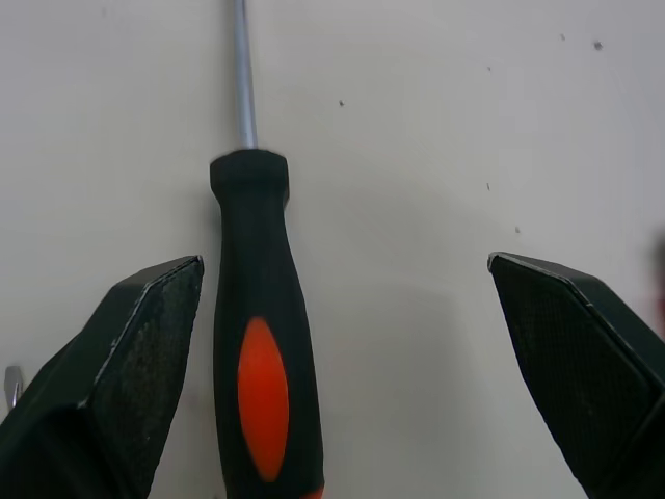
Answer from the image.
Q: Tell me whether the spot at x=433, y=191 is closer to the camera than the black-and-orange screwdriver at x=259, y=343.
A: nope
Q: Judging from the image, how far is the black-and-orange screwdriver at x=259, y=343 from the spot at x=363, y=235? Report lengths in inches. Round it.
A: Around 2 inches, point to point.
Q: Camera-to-spot at x=434, y=402 range? Report lengths in inches. Round it.
A: That's 4 inches.
Q: Which has the lower depth value, the spot at x=603, y=428 or the spot at x=363, y=235?
A: The closer one is the spot at x=603, y=428.
Q: How far off is the spot at x=381, y=222 from whoever took this picture? Report lengths in inches. Round it.
A: It's 5 inches away.
Q: please estimate depth for the spot at x=330, y=216
Report lengths in inches. Round it.
A: Looks like 5 inches.
Q: Does the spot at x=246, y=239 fall at a range of less than 6.2 inches from the camera?
A: yep
